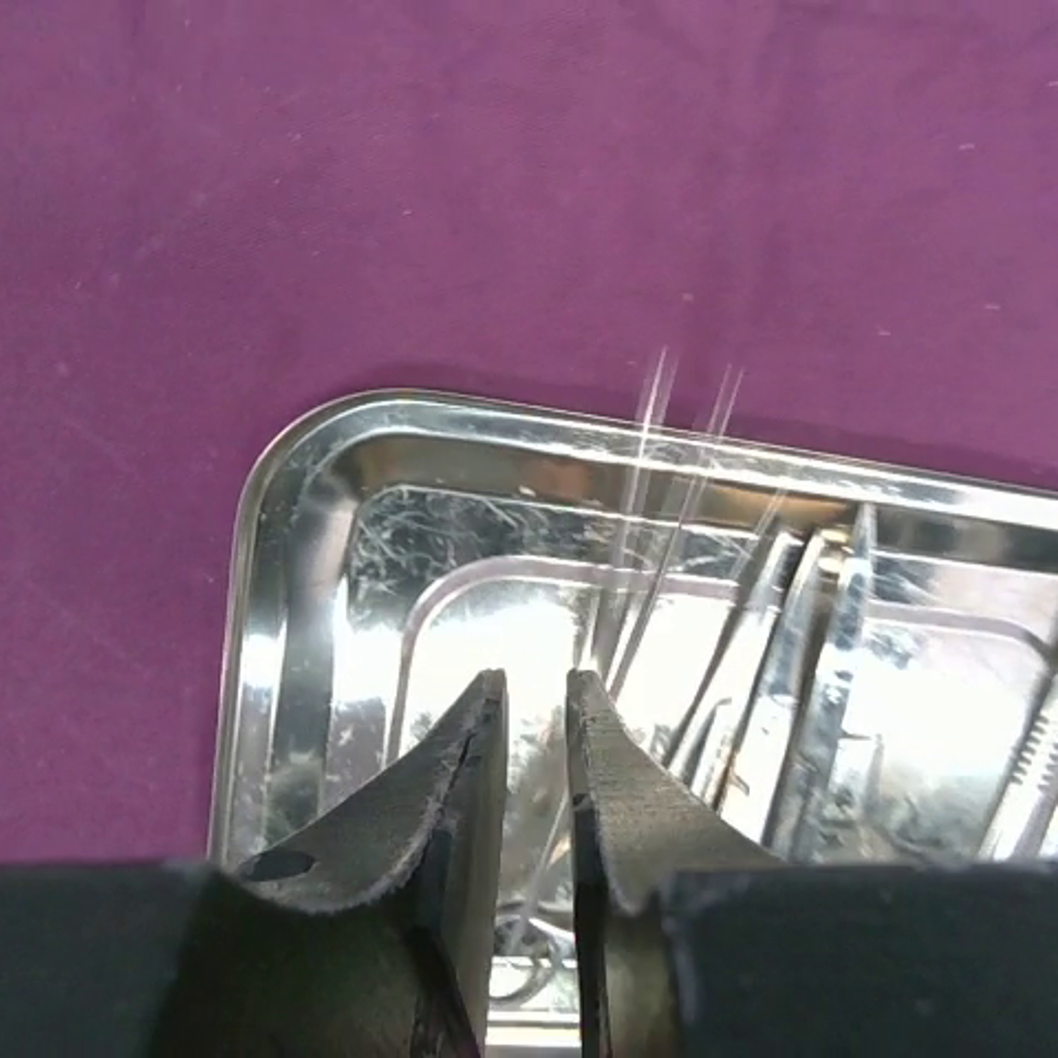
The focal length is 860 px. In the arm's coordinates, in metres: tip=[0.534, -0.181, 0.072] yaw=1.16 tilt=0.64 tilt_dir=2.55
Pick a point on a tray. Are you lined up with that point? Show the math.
Tray: pixel (966, 671)
Going straight down, the gripper lands at: (518, 595)
Offset right in the picture ≈ 0.115 m
Offset up in the picture ≈ -0.025 m
Picture right, in the arm's axes = (cos(yaw), sin(yaw)) = (cos(1.16), sin(1.16)) = (0.399, 0.917)
Picture up, in the arm's axes = (-sin(yaw), cos(yaw)) = (-0.917, 0.399)
Move = offset right · picture right + offset up · picture up = 0.115 · (0.399, 0.917) + (-0.025) · (-0.917, 0.399) = (0.069, 0.095) m
Goal = tip + move = (0.534, -0.181) + (0.069, 0.095) = (0.603, -0.086) m
Distance to move = √(0.069² + 0.095²) = 0.117 m
Lined up (within 0.02 m)? 0.117 ≥ 0.02, so no
